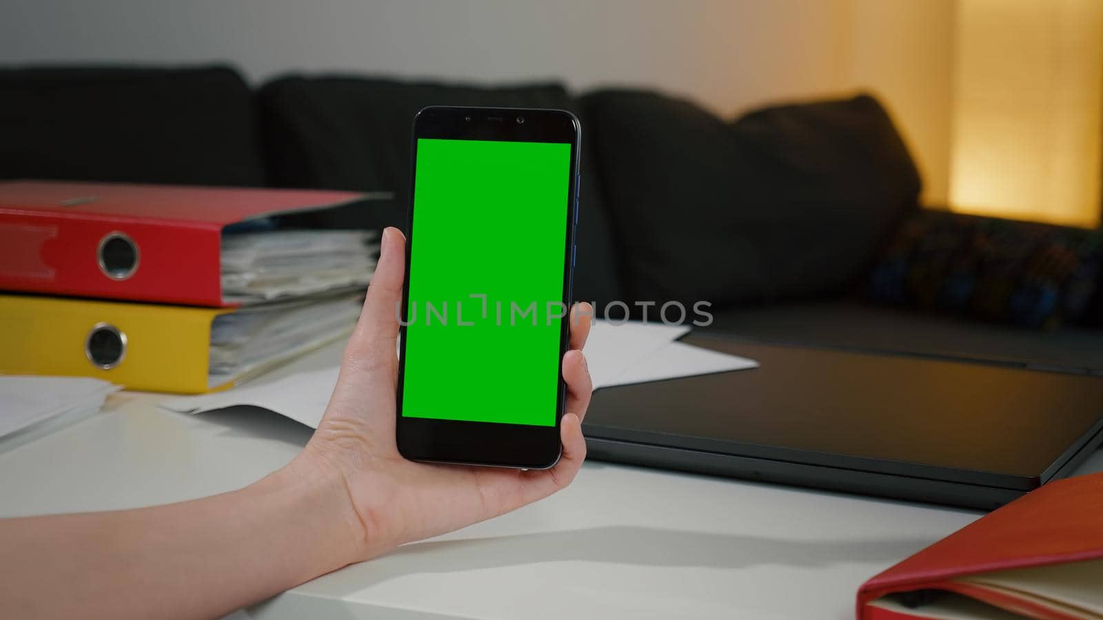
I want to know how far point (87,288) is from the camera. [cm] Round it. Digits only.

86

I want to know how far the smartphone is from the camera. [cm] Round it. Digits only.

67

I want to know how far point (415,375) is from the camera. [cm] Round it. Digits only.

68

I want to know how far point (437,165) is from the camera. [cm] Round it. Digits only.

69

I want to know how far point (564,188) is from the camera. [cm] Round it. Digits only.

68

